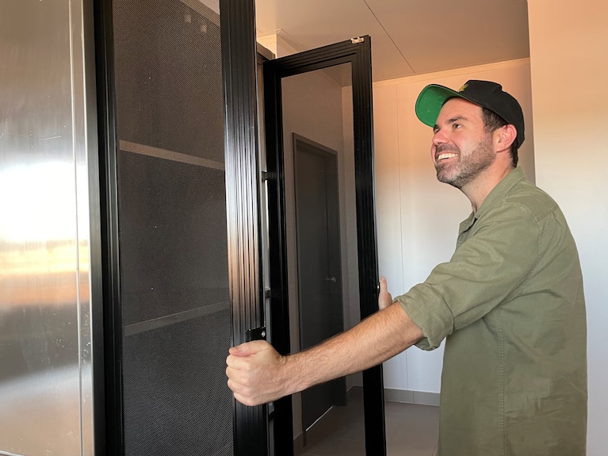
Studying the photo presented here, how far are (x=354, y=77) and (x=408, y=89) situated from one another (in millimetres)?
1873

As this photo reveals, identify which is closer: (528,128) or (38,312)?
(38,312)

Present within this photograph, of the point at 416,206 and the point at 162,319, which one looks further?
the point at 416,206

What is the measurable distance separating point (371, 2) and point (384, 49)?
0.77m

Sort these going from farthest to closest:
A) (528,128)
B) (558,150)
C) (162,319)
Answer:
(528,128)
(558,150)
(162,319)

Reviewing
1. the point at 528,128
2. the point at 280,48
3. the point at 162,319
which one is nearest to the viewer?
the point at 162,319

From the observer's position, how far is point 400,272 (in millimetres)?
3824

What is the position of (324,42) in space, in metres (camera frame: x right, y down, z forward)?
(0.13, -1.21, 2.94)

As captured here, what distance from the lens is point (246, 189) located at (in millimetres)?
918

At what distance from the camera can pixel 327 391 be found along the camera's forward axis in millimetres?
2317

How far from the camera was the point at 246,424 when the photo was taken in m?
0.93

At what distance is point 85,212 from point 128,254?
16 cm

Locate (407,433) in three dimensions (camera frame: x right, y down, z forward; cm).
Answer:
(73, 146, 321)

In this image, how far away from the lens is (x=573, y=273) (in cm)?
95

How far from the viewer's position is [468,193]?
3.83ft

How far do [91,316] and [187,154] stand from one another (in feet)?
1.59

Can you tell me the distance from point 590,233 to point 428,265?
5.76 ft

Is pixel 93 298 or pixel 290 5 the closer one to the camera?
pixel 93 298

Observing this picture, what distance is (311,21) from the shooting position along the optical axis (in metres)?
2.62

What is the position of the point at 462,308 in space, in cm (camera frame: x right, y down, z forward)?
(28, 14, 80)

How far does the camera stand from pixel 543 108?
2.11m

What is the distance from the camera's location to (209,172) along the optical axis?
101 centimetres

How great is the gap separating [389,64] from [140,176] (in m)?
2.82
